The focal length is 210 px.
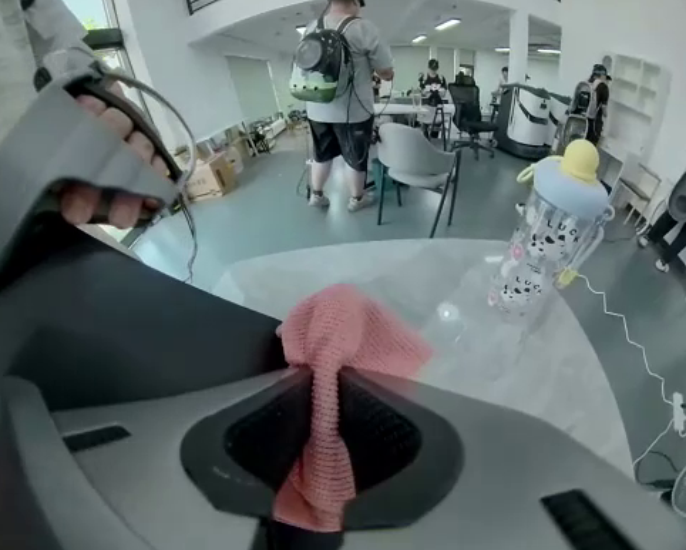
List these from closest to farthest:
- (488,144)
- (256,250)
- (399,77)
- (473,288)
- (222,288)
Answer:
1. (473,288)
2. (222,288)
3. (256,250)
4. (488,144)
5. (399,77)

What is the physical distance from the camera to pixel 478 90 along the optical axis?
219.0 centimetres

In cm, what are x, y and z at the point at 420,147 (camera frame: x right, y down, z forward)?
(41.5, -65.9, 99.1)

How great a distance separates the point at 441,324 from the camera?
29.8 cm

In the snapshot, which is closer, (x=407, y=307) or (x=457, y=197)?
(x=407, y=307)

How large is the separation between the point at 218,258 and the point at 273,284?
162.1cm

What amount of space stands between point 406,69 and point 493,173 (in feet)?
21.658

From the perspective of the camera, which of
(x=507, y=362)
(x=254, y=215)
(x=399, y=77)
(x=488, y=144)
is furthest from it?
(x=399, y=77)

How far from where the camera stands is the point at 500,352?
0.837 feet

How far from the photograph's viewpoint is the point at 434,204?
1.782 meters

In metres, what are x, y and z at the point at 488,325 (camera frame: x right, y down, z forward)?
(0.214, 0.076, 0.284)

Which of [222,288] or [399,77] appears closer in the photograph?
[222,288]

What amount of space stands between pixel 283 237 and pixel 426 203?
1291 mm

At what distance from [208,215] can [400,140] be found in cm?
229.7

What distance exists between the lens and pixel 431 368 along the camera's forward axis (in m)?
0.260

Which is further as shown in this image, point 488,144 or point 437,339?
point 488,144

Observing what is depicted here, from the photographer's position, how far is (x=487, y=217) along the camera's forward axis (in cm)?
163.5

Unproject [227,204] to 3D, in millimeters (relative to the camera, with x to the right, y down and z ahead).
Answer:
(-1428, -865, 2347)

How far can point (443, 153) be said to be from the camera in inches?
40.17

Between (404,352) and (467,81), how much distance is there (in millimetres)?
3832

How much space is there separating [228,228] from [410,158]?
1.795 metres

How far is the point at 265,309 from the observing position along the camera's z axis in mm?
358

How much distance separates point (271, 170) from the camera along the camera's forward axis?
2880 millimetres
